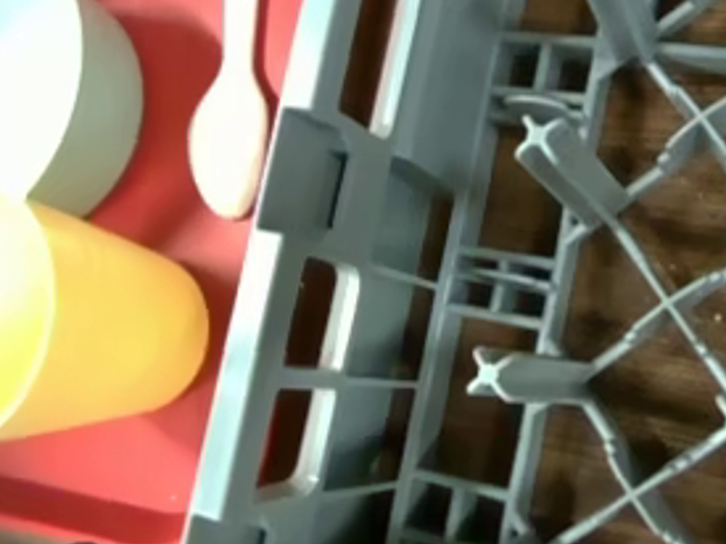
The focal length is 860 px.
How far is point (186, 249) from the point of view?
334 mm

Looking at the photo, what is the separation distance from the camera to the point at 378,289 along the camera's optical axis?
9.58 inches

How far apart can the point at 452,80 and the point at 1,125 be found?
0.20 m

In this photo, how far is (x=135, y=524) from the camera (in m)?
0.32

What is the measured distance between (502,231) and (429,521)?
0.10 metres

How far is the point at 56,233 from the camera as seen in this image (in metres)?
0.26

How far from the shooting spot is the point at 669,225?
256 mm

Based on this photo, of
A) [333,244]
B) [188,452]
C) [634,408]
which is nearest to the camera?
[333,244]

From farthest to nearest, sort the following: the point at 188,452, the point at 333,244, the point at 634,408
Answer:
the point at 188,452, the point at 634,408, the point at 333,244

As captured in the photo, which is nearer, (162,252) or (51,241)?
(51,241)

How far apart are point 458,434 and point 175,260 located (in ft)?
0.42

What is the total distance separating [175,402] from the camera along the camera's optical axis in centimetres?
32.8

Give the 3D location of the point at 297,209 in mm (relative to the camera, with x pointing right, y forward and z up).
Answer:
(-15, 213, 15)

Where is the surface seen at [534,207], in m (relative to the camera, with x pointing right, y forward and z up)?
(0.056, 0.274, 0.021)

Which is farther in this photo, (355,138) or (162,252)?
(162,252)

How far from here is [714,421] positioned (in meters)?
0.24

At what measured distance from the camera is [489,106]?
10.80 inches

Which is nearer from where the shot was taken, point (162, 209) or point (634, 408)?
point (634, 408)

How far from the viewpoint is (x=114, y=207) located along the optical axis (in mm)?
354

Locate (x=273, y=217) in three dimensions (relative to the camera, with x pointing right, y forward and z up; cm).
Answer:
(-2.0, 20.7, 1.3)

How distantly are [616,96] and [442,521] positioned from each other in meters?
0.15

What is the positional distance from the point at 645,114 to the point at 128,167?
200 millimetres

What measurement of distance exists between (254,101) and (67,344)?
0.12m
